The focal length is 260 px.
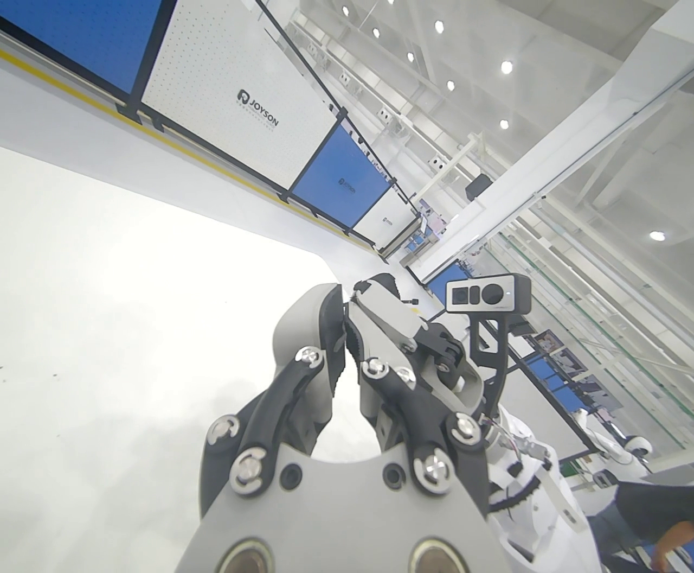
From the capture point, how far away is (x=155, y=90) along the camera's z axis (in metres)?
1.479

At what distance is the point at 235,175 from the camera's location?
2074 millimetres

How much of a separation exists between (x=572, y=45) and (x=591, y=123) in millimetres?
1103

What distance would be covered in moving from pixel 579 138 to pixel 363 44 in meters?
4.879

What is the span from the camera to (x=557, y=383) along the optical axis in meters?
3.820

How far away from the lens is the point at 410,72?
490.2 cm

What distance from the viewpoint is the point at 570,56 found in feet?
8.614

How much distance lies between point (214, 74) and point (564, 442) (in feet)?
8.792

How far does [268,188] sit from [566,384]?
5.101 m

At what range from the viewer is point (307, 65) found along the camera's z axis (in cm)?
176.5

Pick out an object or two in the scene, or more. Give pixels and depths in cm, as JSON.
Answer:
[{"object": "bare tabletop", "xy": [108, 272], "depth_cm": 28.1}]

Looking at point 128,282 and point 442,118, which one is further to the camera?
point 442,118

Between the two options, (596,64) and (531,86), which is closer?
(596,64)

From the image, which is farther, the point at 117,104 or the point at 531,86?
the point at 531,86

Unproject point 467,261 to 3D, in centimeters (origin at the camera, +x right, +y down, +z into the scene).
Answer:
(231.8, -76.8, 453.0)

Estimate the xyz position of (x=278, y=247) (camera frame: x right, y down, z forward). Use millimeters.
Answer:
(-160, -141, 616)

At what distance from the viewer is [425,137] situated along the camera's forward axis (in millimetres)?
4838

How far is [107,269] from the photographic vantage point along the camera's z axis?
0.925 feet
